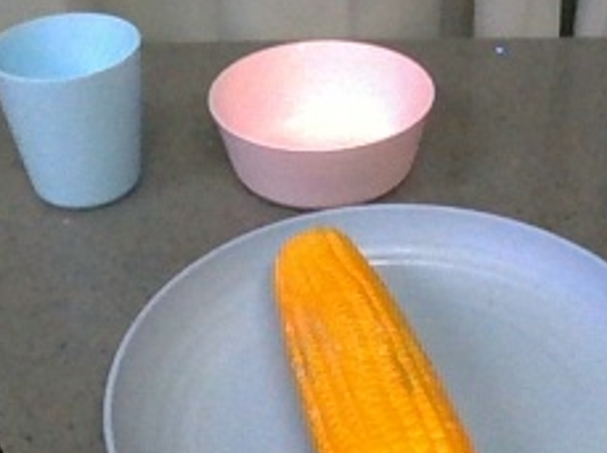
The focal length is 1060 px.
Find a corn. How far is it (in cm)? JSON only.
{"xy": [390, 446], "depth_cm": 35.1}
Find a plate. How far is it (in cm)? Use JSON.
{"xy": [573, 382], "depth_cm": 43.2}
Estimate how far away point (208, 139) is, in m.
0.62
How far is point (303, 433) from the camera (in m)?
0.41
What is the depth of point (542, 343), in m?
0.45
